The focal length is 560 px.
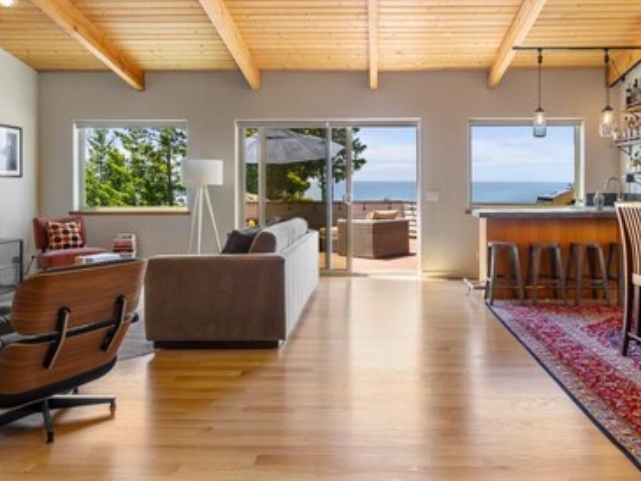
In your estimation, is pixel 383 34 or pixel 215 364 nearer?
pixel 215 364

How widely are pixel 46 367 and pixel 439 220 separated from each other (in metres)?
5.42

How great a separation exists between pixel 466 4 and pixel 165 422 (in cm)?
470

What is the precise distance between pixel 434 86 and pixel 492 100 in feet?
2.55

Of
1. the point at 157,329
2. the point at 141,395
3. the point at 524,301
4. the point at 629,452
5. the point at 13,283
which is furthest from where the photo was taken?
the point at 13,283

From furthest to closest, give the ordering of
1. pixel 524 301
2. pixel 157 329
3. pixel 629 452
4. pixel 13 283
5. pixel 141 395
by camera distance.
pixel 13 283 → pixel 524 301 → pixel 157 329 → pixel 141 395 → pixel 629 452

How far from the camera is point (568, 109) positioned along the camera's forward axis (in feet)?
22.8

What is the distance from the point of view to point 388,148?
7361 mm

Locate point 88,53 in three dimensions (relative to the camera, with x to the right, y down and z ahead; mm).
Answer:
(-2773, -2273, 6923)

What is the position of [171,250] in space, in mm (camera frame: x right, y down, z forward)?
(-1909, 100, 7585)

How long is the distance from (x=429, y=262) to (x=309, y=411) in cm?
469

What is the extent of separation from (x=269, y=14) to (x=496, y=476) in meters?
5.06

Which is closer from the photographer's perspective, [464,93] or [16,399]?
[16,399]

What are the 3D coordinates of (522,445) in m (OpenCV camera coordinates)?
(0.86, 0.86, 2.41)

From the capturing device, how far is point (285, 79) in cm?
729

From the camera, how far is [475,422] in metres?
2.65

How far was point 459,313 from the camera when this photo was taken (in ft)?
16.4

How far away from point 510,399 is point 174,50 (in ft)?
18.5

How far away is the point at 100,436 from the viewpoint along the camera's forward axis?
2.70 meters

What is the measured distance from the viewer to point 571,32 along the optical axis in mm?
5967

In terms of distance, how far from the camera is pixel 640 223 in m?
3.35

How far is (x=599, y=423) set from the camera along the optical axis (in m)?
2.56

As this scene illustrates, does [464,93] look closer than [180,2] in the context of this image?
No
